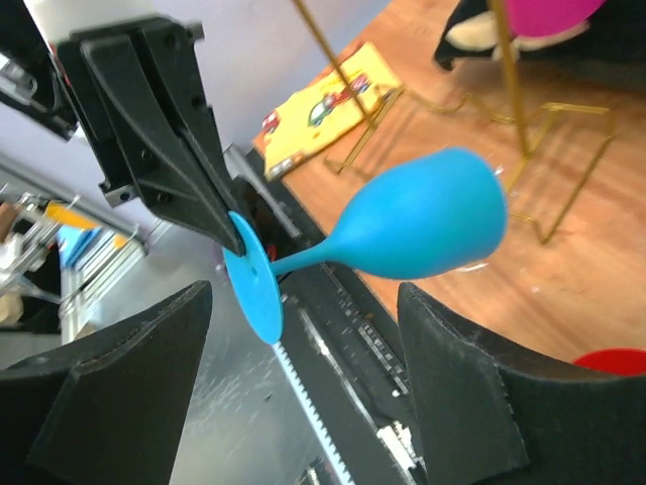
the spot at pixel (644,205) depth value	39.6 cm
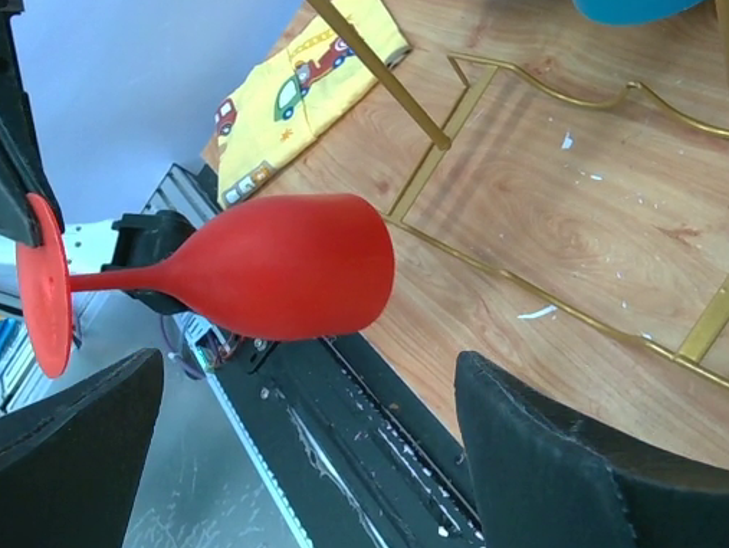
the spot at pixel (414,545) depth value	39.9 cm
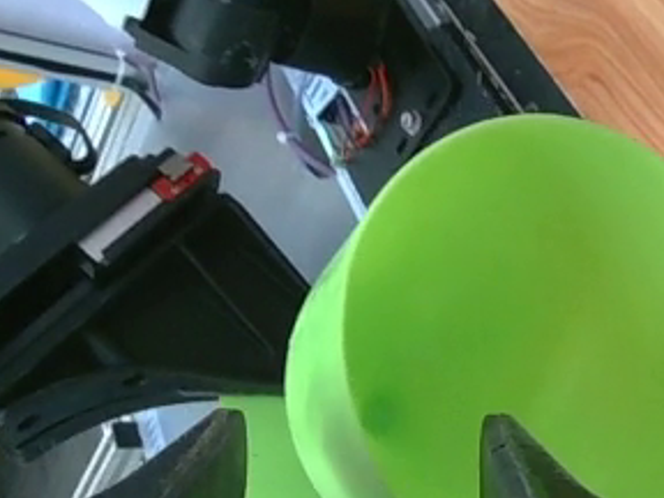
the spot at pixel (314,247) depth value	63.3 cm
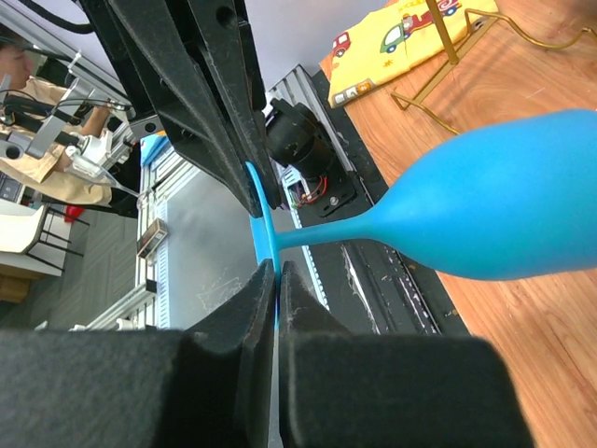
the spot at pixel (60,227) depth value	388.2 cm
